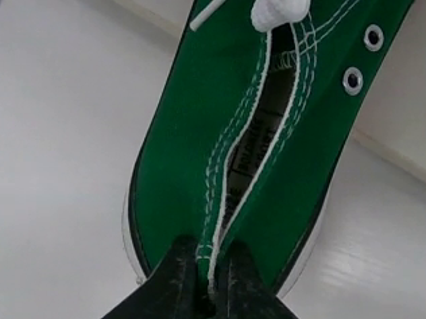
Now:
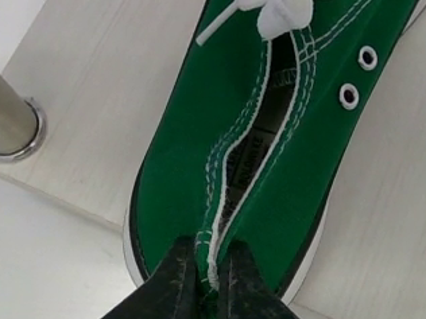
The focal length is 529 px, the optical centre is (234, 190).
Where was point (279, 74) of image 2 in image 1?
moved
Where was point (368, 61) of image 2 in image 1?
moved
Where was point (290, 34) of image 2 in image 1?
moved
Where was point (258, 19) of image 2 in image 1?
moved
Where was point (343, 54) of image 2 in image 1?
moved
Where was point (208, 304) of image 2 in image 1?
on the gripper
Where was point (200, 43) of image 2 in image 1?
moved
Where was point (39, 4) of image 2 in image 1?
out of view
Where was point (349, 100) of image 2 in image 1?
moved
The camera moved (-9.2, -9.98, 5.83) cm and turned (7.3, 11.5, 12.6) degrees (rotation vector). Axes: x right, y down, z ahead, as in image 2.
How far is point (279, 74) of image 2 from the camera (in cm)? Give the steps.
Same point in image 1: it moved, so can't triangulate
Depth by eye ~ 15.7 cm
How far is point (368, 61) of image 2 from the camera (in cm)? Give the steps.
Same point in image 1: it moved, so can't triangulate
Depth by eye ~ 17.1 cm
